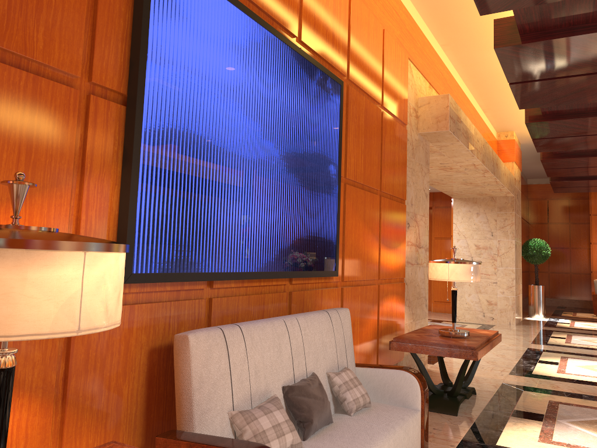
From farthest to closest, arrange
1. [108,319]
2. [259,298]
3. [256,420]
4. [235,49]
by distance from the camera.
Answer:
[259,298], [235,49], [256,420], [108,319]

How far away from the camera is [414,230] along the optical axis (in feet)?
18.9

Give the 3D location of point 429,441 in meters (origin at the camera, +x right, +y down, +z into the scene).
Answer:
(0.93, 1.68, 3.65)

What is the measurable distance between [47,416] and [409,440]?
1.92m

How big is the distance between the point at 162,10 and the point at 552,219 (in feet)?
56.7

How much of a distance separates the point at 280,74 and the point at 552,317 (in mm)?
12405

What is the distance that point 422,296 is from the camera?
6.01 metres

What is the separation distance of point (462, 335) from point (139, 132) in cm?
348

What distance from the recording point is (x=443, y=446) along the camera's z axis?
11.7 ft

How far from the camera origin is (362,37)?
440 cm

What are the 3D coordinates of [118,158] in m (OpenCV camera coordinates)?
(-0.72, -0.18, 2.06)

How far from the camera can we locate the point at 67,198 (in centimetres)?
185

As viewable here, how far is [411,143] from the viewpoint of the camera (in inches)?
227

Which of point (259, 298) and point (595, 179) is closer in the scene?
point (259, 298)

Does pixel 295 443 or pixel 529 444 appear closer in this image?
pixel 295 443

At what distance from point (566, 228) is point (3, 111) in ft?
58.8

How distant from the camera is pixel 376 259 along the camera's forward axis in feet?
15.1

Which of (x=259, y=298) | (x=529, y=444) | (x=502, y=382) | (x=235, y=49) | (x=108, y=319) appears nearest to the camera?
(x=108, y=319)

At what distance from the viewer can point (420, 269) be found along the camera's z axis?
5968mm

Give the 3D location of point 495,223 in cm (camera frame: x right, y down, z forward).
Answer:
(431, 43, 1128)

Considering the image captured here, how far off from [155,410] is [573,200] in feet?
57.0

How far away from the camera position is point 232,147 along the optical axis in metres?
2.65

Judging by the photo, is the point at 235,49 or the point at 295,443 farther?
the point at 235,49
